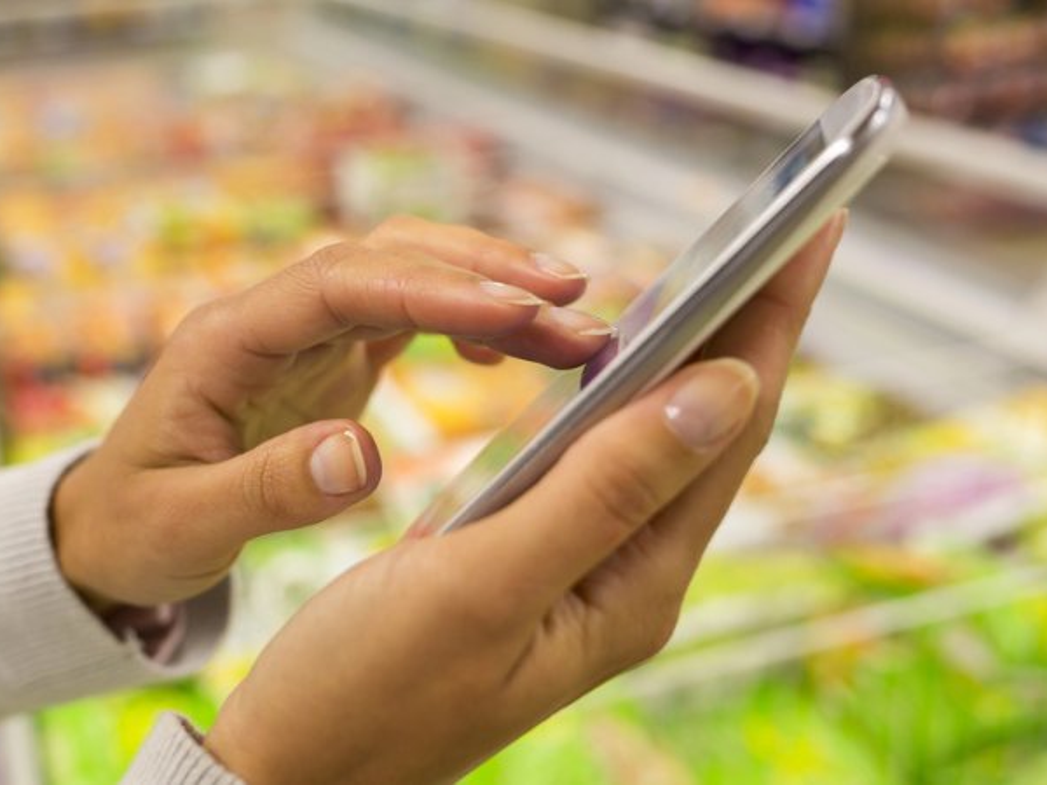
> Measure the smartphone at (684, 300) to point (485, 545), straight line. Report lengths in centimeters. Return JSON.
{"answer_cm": 5.9}
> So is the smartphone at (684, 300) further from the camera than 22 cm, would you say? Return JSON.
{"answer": true}
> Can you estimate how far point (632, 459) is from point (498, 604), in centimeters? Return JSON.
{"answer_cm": 3.8}
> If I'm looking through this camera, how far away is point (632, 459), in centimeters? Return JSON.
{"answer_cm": 29.3}
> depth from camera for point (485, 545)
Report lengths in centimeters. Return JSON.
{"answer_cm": 30.1}
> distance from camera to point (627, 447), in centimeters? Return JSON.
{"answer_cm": 29.2}
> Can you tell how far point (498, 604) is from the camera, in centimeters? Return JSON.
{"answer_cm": 30.2}
